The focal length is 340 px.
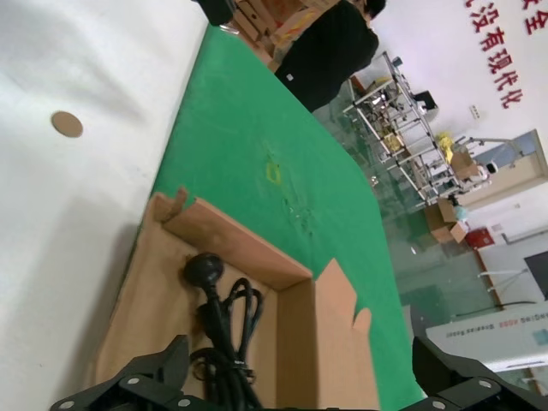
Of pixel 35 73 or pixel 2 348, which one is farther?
pixel 35 73

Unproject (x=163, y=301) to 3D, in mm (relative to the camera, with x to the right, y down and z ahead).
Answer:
(-95, 80, 285)

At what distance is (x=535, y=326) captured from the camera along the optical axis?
6.109 feet

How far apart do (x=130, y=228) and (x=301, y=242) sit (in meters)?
0.27

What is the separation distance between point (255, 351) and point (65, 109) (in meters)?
0.29

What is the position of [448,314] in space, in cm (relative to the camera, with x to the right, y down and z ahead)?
(198.4, 123.4, 383.1)

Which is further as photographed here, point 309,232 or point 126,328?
point 309,232

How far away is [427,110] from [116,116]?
4.70 metres

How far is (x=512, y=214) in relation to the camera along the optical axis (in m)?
5.89

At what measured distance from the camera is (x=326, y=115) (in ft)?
12.12

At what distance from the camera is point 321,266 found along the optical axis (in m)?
0.53

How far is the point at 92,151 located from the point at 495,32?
5.38m

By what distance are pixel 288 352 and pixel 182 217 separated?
186 mm

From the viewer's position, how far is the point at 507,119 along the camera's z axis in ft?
16.67

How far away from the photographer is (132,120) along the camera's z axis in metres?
0.35

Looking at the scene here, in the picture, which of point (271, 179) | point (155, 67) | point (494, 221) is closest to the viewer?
point (155, 67)

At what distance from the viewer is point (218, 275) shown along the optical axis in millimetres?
303

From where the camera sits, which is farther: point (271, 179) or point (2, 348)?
point (271, 179)

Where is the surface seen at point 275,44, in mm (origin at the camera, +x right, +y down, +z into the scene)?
(-3, -795, 1632)

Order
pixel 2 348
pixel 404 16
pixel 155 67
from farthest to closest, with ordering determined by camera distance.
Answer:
pixel 404 16 → pixel 155 67 → pixel 2 348

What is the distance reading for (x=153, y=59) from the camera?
1.403 ft

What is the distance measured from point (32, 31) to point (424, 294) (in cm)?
380.4

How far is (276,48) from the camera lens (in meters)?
1.68
